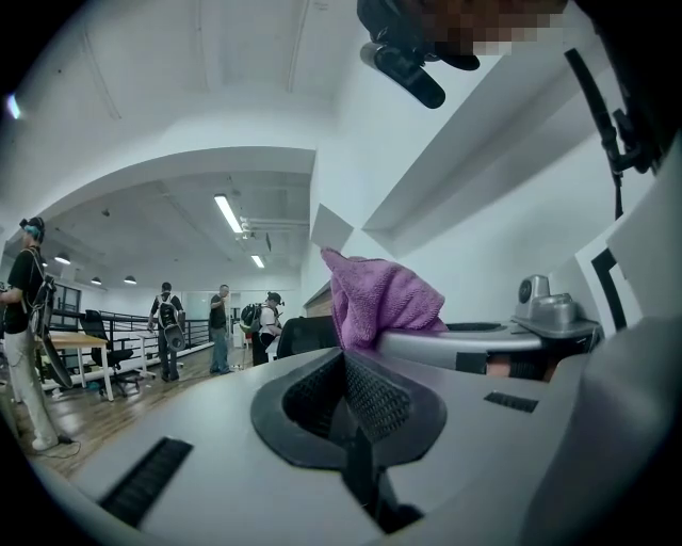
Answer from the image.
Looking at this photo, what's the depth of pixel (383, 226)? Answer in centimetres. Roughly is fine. 72 centimeters
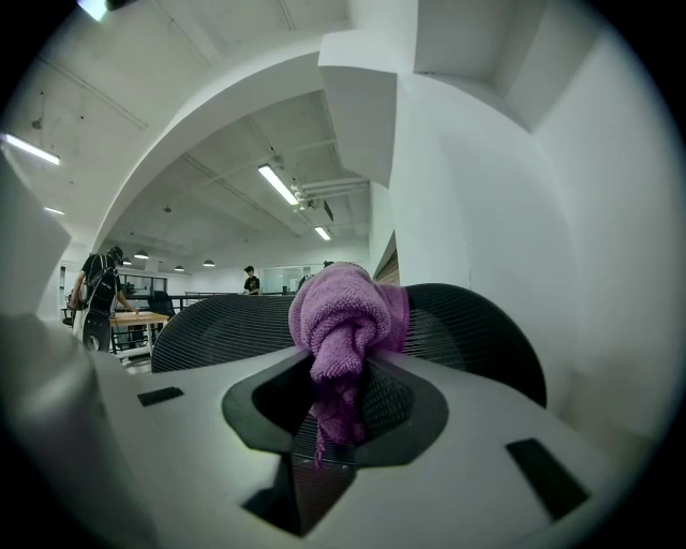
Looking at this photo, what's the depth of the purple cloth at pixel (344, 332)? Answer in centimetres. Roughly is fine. 9 centimeters
